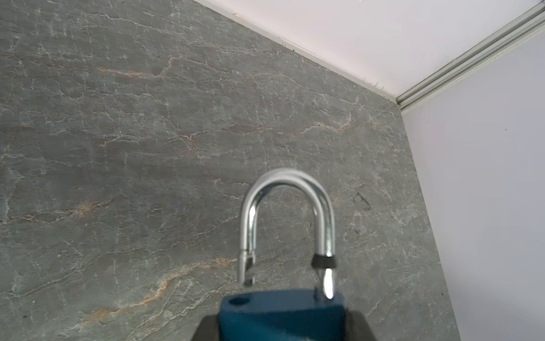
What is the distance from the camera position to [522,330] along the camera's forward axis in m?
0.578

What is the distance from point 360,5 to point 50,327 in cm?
66.0

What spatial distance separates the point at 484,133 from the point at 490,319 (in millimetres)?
365

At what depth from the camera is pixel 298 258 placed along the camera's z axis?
0.462 m

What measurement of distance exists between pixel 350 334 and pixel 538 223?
706 mm

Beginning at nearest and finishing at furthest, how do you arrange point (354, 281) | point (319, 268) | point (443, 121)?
point (319, 268) < point (354, 281) < point (443, 121)

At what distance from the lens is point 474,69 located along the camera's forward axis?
0.735 metres

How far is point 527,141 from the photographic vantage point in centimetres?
62.7

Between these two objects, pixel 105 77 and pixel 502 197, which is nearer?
pixel 105 77

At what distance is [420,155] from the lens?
77.9 cm

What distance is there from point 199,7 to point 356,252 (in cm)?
47.9

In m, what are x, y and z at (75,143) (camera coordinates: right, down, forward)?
(-0.218, -0.029, 0.344)

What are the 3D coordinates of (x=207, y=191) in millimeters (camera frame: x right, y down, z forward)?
(-86, 25, 416)

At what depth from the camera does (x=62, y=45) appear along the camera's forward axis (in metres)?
0.372

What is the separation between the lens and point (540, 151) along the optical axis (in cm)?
60.7

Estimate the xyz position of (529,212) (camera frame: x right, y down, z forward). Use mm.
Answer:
(506, 76, 603)

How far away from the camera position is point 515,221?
617mm

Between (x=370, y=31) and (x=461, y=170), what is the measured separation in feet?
1.195

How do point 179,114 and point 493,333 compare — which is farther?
point 493,333

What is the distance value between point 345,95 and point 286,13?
0.211m

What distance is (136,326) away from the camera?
12.53 inches

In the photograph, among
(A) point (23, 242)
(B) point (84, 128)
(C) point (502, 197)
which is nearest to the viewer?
(A) point (23, 242)

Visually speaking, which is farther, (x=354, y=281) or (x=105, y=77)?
(x=354, y=281)
